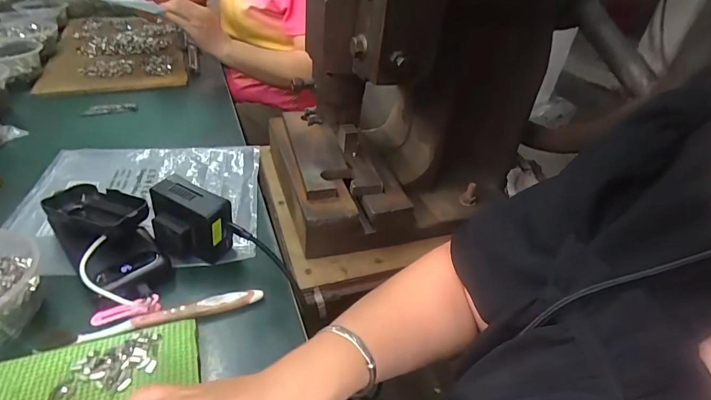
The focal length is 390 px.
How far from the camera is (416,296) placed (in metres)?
0.320

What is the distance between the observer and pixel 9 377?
0.983 ft

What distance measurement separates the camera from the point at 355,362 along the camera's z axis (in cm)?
27.6

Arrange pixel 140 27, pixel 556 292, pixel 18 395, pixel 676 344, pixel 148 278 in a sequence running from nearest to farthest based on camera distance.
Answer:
pixel 676 344 → pixel 556 292 → pixel 18 395 → pixel 148 278 → pixel 140 27

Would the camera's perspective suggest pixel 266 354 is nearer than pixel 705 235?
No

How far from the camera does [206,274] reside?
41.3cm

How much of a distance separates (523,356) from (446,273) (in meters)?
0.119

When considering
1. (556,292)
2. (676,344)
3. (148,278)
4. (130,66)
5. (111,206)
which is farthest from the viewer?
(130,66)

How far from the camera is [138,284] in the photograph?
14.53 inches

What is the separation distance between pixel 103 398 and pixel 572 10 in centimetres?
59.0

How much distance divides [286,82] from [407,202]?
55.0 cm

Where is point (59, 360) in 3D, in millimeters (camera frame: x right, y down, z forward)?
(-238, 129, 311)

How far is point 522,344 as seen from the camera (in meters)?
0.232

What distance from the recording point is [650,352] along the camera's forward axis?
0.568 ft

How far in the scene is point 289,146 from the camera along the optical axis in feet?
1.684

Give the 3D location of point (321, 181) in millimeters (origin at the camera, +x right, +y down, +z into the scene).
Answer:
(-39, -21, 444)

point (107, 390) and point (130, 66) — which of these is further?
point (130, 66)

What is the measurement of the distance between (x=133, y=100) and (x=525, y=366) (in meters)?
0.772

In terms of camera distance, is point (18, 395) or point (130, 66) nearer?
point (18, 395)

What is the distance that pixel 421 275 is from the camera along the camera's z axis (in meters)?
0.343

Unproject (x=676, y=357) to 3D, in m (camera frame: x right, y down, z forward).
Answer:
(0.138, 0.068, 0.168)

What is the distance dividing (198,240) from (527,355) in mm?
323

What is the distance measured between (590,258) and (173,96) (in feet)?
2.573
